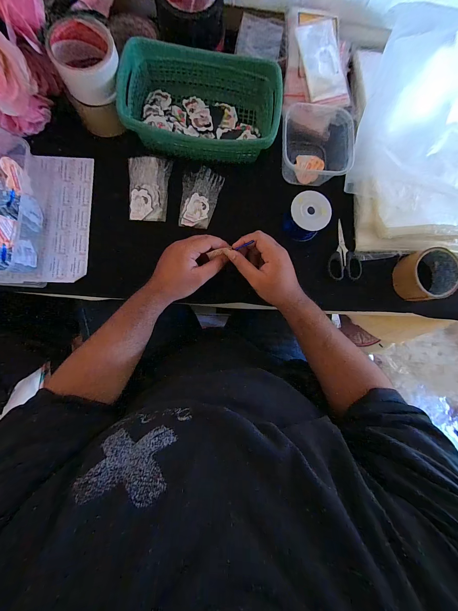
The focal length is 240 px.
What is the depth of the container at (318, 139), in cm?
41.9
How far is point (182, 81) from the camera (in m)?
0.360
